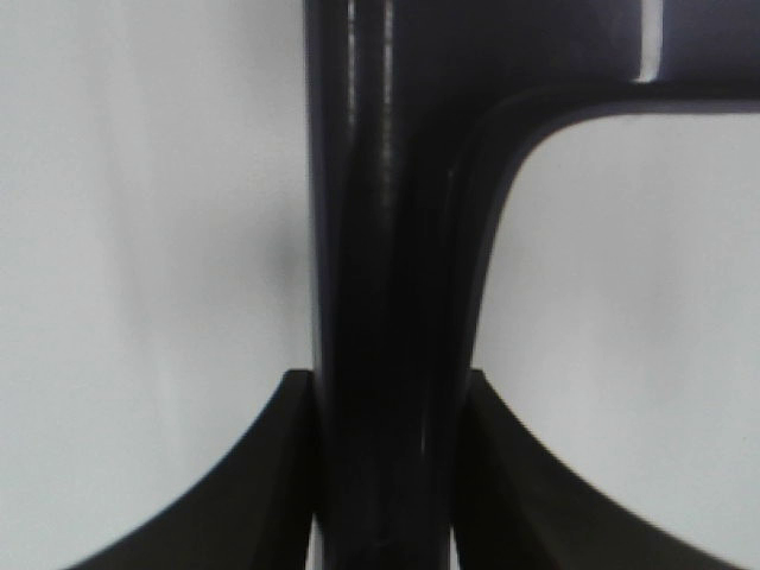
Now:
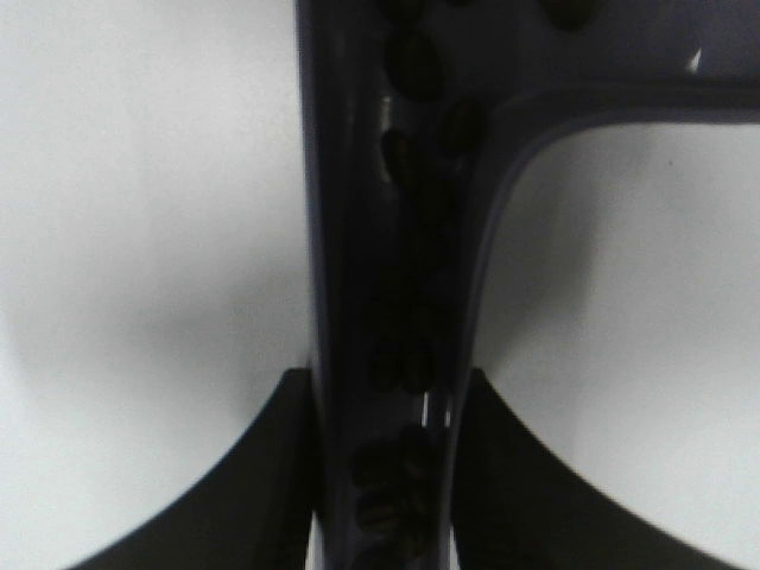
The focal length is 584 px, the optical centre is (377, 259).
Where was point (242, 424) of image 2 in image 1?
[282, 359]
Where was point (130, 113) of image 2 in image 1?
[229, 145]
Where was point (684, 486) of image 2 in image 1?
[584, 402]
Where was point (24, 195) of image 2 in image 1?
[157, 195]
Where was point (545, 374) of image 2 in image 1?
[484, 316]
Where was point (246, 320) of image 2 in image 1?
[290, 280]
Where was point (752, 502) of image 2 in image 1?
[633, 415]
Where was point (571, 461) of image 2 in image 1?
[506, 383]
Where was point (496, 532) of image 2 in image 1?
on the gripper
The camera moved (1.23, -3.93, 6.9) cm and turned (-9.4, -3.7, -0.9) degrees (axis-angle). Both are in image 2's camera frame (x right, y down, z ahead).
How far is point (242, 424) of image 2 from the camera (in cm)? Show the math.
In image 1: (282, 359)
Lens distortion: small
With the camera's turn undone = (282, 359) rotated by (9.4, 3.7, 0.9) degrees = (321, 261)
Shift in y = 261 - 424 = -163 px
Pixels from centre = 261 - 259 = 2 px
Depth = (focal length · move down - pixels from centre · move ahead) / shift = (584 · (-3.93) - 2 · 6.9) / (-163) = (-2295.12 - 13.8) / (-163) = -2308.92 / (-163) = 14.2 cm
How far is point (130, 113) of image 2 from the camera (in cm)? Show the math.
In image 1: (229, 145)
Lens distortion: small
With the camera's turn undone = (229, 145) rotated by (9.4, 3.7, 0.9) degrees = (265, 42)
Shift in x = 265 - 130 = 135 px
Pixels from centre = 265 - 377 = -112 px
Depth = (focal length · move right - pixels from centre · move ahead) / shift = (584 · 1.23 - (-112) · 6.9) / 135 = (718.32 - (-772.8)) / 135 = 1491.12 / 135 = 11.0 cm
